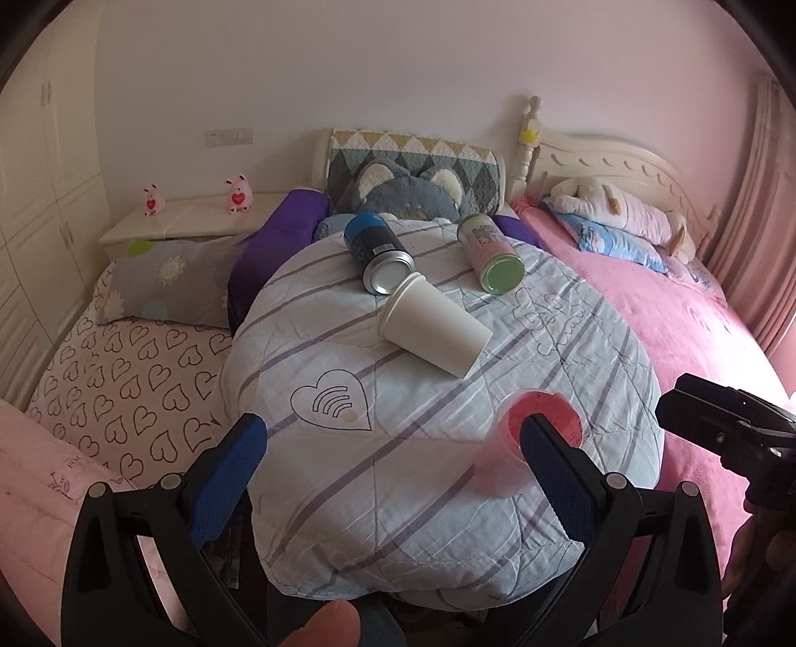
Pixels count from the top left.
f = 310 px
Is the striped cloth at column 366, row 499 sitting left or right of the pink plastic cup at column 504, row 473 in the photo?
left
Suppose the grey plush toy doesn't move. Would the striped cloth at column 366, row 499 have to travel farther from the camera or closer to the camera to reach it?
farther
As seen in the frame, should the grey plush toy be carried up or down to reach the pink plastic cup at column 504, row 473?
down
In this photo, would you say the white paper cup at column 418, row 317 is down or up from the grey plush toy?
down
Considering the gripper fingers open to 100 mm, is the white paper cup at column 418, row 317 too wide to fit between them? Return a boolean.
False
